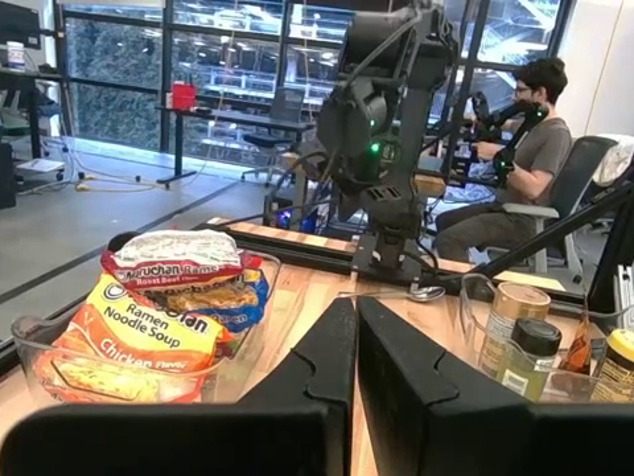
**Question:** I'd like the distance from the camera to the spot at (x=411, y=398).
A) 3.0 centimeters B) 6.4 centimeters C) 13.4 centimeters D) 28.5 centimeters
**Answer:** B) 6.4 centimeters

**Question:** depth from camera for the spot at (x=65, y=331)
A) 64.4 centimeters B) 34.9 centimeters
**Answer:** B) 34.9 centimeters

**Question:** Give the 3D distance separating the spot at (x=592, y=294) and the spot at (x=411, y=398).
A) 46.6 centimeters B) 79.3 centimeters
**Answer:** B) 79.3 centimeters

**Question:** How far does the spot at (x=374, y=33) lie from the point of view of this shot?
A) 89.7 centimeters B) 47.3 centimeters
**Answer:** B) 47.3 centimeters

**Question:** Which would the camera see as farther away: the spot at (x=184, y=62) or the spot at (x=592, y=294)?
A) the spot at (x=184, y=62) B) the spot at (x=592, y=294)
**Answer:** A) the spot at (x=184, y=62)

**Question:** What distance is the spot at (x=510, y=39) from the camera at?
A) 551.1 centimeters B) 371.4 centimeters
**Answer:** B) 371.4 centimeters

